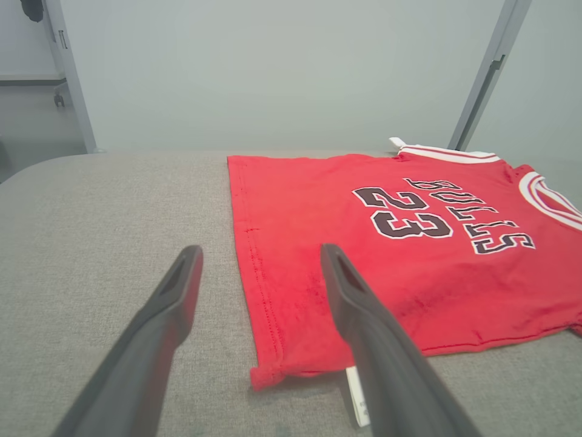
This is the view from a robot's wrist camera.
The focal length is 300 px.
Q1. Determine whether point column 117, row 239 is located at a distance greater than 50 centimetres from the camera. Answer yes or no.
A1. No.

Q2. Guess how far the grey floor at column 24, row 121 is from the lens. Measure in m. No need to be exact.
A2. Around 1.60 metres.

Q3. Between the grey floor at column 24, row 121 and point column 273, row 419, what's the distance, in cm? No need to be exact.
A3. Approximately 224 centimetres.

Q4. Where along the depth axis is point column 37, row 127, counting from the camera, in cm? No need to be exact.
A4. It's roughly 157 centimetres from the lens.

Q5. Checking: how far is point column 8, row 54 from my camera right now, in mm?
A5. Looks like 1796 millimetres.

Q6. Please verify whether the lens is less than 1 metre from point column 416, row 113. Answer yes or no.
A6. Yes.

